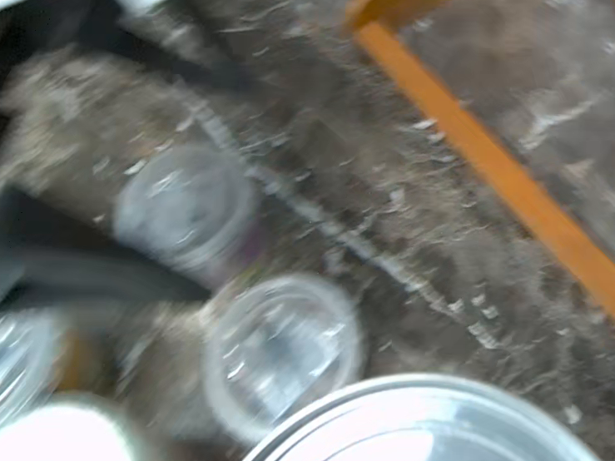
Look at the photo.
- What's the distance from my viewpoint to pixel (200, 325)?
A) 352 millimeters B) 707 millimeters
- A) 352 millimeters
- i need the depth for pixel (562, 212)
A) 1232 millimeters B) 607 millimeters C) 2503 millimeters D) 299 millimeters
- D) 299 millimeters
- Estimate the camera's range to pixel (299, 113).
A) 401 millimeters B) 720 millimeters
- A) 401 millimeters
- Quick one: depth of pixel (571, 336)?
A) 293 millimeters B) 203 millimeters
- A) 293 millimeters
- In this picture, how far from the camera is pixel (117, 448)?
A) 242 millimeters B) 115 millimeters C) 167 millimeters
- A) 242 millimeters
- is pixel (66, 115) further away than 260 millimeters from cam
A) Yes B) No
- A) Yes
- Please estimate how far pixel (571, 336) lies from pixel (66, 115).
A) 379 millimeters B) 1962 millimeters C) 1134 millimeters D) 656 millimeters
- A) 379 millimeters
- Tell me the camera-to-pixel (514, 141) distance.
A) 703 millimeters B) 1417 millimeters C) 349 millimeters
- C) 349 millimeters
